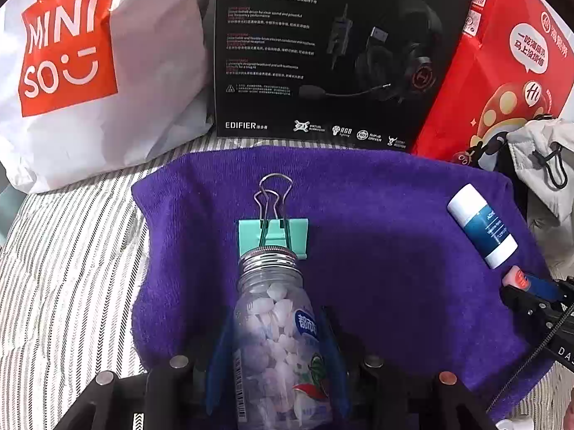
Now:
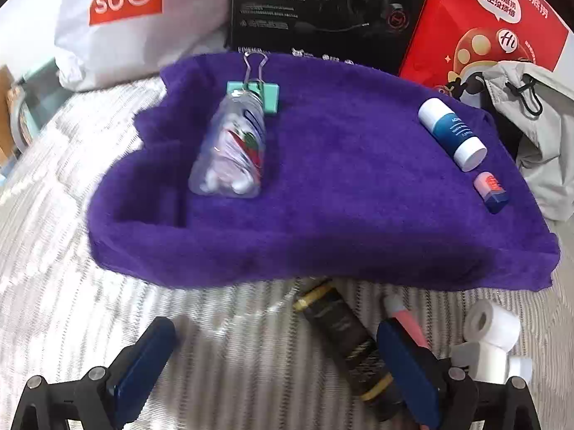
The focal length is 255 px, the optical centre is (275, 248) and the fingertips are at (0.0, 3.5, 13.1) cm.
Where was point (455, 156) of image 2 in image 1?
[487, 258]
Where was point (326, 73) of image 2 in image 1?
[351, 169]
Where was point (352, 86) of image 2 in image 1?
[380, 182]
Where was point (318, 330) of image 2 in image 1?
out of view
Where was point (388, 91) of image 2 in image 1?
[416, 180]
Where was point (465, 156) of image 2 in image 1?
[498, 261]
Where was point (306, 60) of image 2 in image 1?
[327, 155]
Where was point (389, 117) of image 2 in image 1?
[420, 217]
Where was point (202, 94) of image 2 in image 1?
[202, 237]
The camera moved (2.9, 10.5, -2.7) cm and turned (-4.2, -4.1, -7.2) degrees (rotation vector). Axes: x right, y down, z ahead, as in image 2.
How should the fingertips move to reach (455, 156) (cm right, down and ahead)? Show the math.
Same point in image 1: (487, 258)
Lens distortion: too large to triangulate
Depth by eye ≈ 18.1 cm
Right of the camera ≈ 16.5 cm
Down from the camera ≈ -8.5 cm
From the fingertips = (right, down, depth) - fingertips = (16.5, -8.5, 18.1) - (0.0, 3.5, 13.1) = (16.5, -12.0, 5.0) cm
Between the fingers? no
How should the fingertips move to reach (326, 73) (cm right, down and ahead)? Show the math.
Same point in image 1: (351, 169)
Lens distortion: too large to triangulate
Depth by eye ≈ 20.0 cm
Right of the camera ≈ 4.9 cm
Down from the camera ≈ -16.9 cm
From the fingertips = (right, down, depth) - fingertips = (4.9, -16.9, 20.0) - (0.0, 3.5, 13.1) = (4.9, -20.4, 6.9) cm
Between the fingers? no
